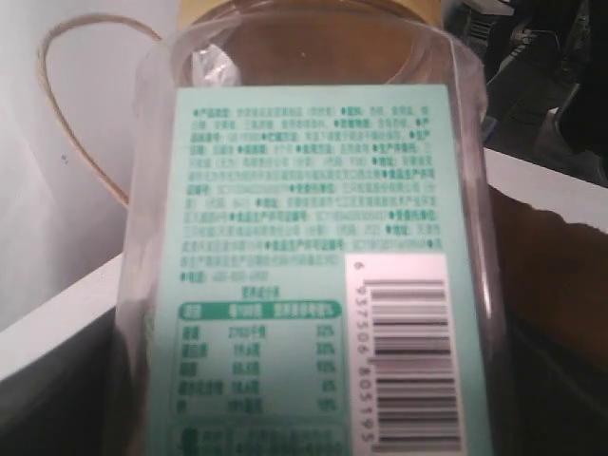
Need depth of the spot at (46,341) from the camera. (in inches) 18.2
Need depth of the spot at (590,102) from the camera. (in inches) 66.0
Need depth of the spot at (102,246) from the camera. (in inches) 25.1
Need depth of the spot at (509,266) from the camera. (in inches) 8.3
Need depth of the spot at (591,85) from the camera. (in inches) 65.9
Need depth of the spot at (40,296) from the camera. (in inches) 23.0
